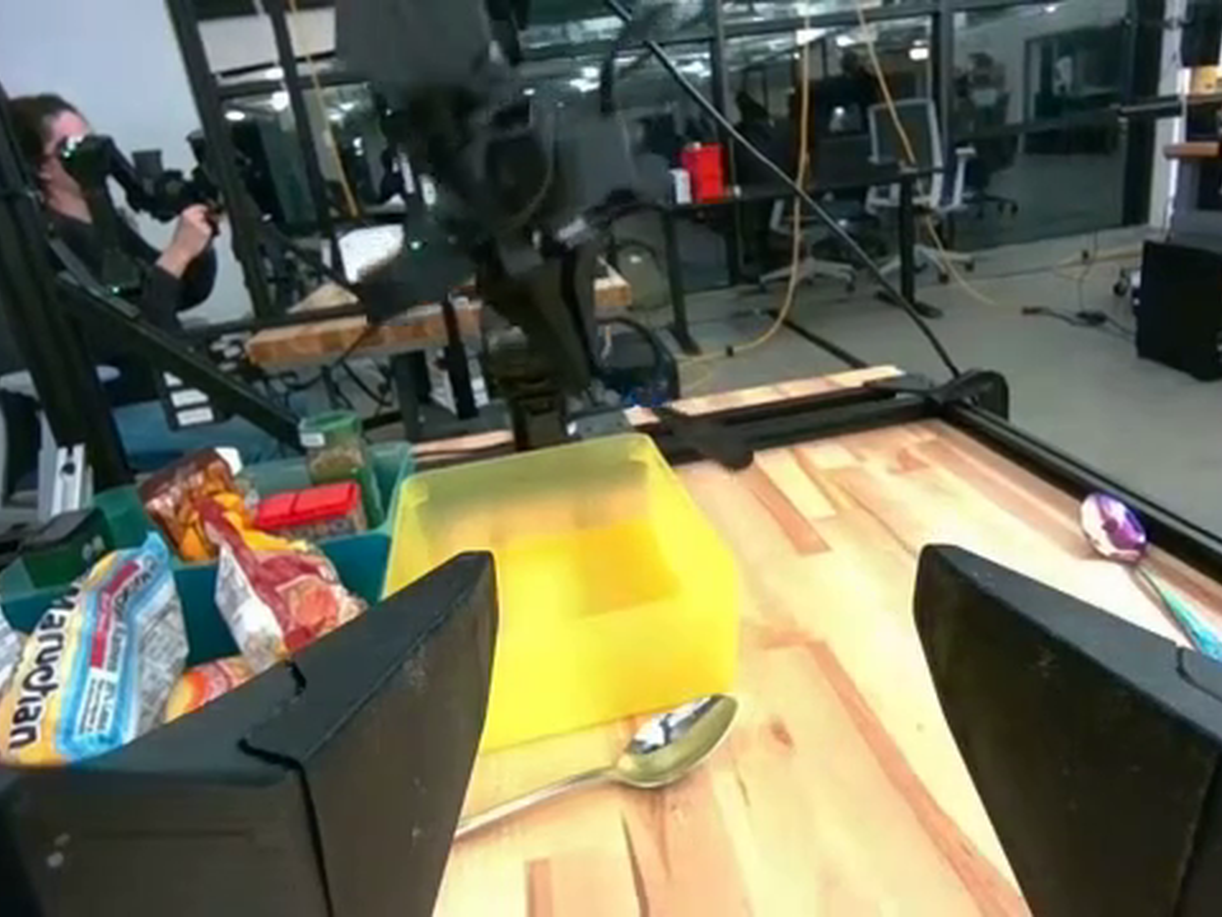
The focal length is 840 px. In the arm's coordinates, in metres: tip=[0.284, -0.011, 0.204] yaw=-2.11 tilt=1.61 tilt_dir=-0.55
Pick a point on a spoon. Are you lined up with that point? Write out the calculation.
Spoon: at (670, 742)
Going straight down, the gripper lands: below the picture
Offset right in the picture ≈ -0.030 m
Offset up in the picture ≈ 0.225 m
Picture right, in the arm's axes = (cos(yaw), sin(yaw)) = (cos(-2.11), sin(-2.11)) = (-0.513, -0.858)
Picture up, in the arm's axes = (-sin(yaw), cos(yaw)) = (0.858, -0.513)
Move = offset right × picture right + offset up × picture up = -0.030 × (-0.513, -0.858) + 0.225 × (0.858, -0.513) = (0.208, -0.090) m
New position = tip + move = (0.284, -0.011) + (0.208, -0.090) = (0.492, -0.101) m
Length of the move = √(0.208² + (-0.090)²) = 0.227 m
Lined up (within 0.02 m)? 0.227 ≥ 0.02, so no
